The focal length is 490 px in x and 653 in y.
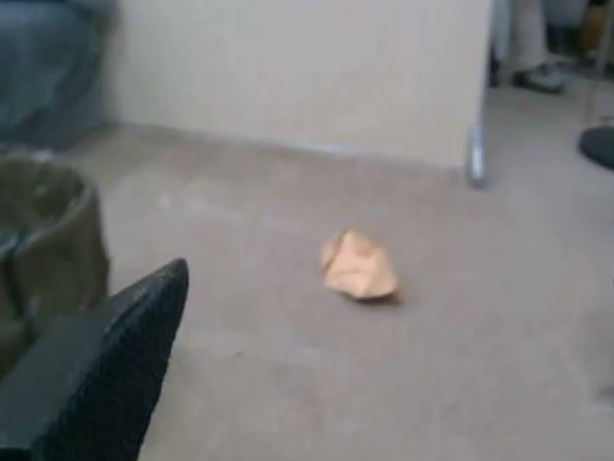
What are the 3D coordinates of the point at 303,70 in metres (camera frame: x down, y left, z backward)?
(-0.385, 0.006, -1.614)

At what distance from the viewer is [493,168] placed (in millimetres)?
1561

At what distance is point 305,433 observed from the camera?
2.236 ft

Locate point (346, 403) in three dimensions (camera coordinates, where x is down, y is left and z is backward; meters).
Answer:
(0.195, -0.061, -0.727)

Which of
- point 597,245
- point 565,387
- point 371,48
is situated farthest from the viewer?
point 371,48

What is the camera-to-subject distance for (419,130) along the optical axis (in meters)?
1.603

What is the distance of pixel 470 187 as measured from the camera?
1.427 meters

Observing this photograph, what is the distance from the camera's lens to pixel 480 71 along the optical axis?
149.7cm

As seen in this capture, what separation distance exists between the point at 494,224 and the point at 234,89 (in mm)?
914

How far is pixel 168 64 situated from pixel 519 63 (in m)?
1.837

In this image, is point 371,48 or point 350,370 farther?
point 371,48

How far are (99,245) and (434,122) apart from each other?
119.4 centimetres

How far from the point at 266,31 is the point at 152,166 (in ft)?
1.571

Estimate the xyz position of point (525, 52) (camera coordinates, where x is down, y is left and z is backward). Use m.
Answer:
(-0.713, -1.165, -2.542)

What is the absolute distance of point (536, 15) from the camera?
246.6 cm

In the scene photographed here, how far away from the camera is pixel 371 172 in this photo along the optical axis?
1.495 m

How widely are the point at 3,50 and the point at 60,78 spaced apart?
0.206m

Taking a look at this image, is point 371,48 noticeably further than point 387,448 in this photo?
Yes

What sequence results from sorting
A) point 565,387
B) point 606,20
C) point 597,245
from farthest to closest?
point 606,20, point 597,245, point 565,387

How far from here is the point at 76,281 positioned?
23.36 inches

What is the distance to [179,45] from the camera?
166.6cm

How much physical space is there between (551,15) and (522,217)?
8.736 feet

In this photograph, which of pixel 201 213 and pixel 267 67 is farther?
pixel 267 67
